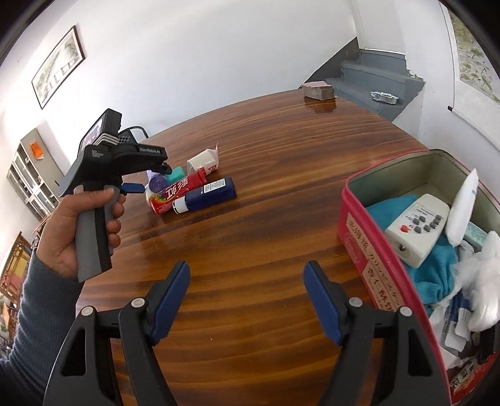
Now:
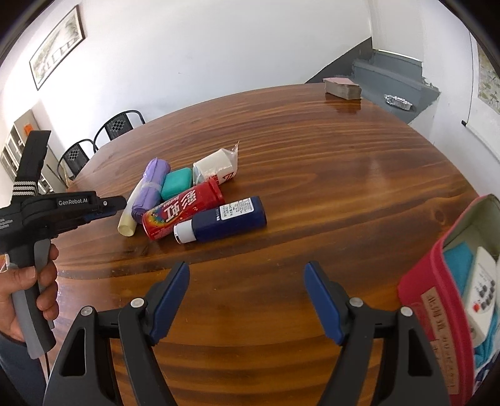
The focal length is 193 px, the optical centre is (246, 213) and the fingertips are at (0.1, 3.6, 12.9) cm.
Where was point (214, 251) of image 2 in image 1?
[201, 216]
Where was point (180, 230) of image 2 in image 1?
[177, 204]
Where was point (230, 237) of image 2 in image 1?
[212, 206]
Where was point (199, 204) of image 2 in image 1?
[190, 186]
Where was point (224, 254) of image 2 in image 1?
[207, 217]
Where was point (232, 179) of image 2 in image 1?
[216, 171]
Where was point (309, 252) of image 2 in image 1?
[265, 210]
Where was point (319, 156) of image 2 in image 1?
[284, 147]
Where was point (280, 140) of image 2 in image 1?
[256, 139]
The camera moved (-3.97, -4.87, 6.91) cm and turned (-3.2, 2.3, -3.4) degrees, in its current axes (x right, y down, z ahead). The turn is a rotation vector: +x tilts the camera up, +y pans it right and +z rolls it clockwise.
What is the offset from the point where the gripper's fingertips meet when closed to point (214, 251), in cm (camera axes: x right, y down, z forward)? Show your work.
Match in image 1: (201, 216)
Lens distortion: small
Without the rotation = (201, 216) rotated by (3.2, -2.3, 3.4) degrees = (193, 202)
Shift in y = 202 − 251 = -49 px
Pixels from centre = 202 − 213 = -11 px
Depth = (focal length × move down − pixels from centre × move ahead) / shift = (193 × (-4.87) − (-11) × 6.91) / (-49) = (-939.91 − (-76.01)) / (-49) = -863.9 / (-49) = 17.6 cm
Right of the camera = (x − centre x) × depth / focal length = (214 − 246) × 17.6 / 193 = -2.9 cm
Down from the camera = (y − centre y) × depth / focal length = (251 − 213) × 17.6 / 193 = 3.5 cm
From the fingertips = (right, down, depth) − fingertips = (-2.9, 3.5, 17.6) − (0.1, 3.6, 12.9) = (-3.0, -0.1, 4.7) cm
Between the fingers? no
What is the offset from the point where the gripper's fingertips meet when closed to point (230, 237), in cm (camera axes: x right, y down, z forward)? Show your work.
Match in image 1: (212, 206)
Lens distortion: small
Without the rotation = (212, 206) rotated by (3.2, -2.3, 3.4) degrees = (205, 193)
Shift in y = 193 − 237 = -44 px
Pixels from centre = 193 − 213 = -20 px
Depth = (focal length × move down − pixels from centre × move ahead) / shift = (193 × (-4.87) − (-20) × 6.91) / (-44) = (-939.91 − (-138.2)) / (-44) = -801.71 / (-44) = 18.2 cm
Right of the camera = (x − centre x) × depth / focal length = (230 − 246) × 18.2 / 193 = -1.5 cm
Down from the camera = (y − centre y) × depth / focal length = (237 − 213) × 18.2 / 193 = 2.3 cm
From the fingertips = (right, down, depth) − fingertips = (-1.5, 2.3, 18.2) − (0.1, 3.6, 12.9) = (-1.6, -1.3, 5.3) cm
Between the fingers? no
